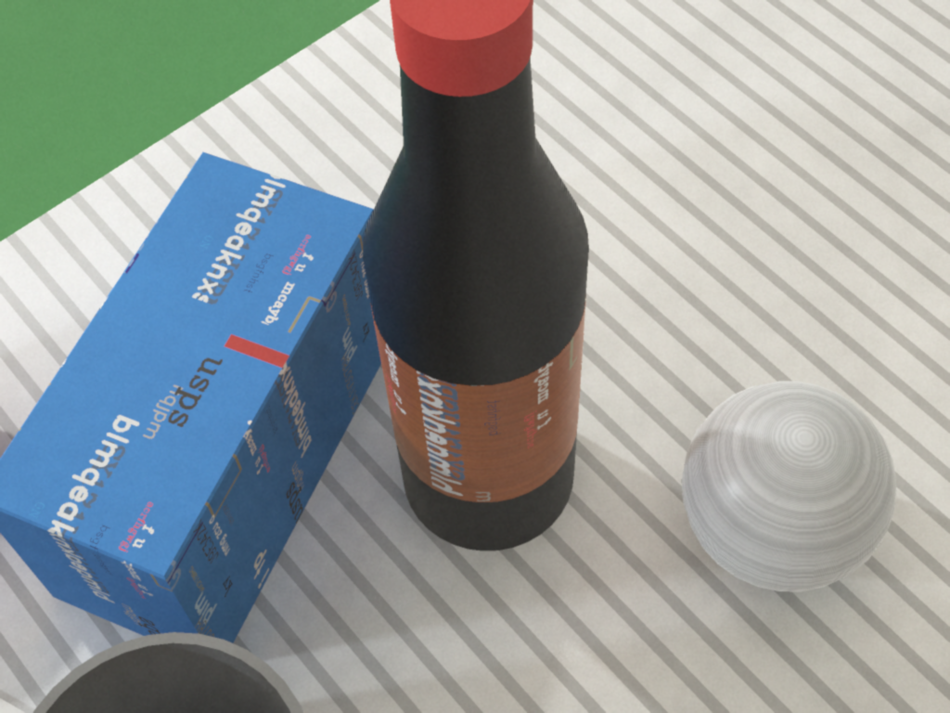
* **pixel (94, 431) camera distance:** 41 cm
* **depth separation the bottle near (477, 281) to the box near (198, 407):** 7 cm
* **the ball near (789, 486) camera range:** 41 cm
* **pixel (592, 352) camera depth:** 51 cm
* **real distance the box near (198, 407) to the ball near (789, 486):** 18 cm
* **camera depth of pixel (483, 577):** 47 cm
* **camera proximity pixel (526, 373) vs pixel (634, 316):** pixel (526, 373)
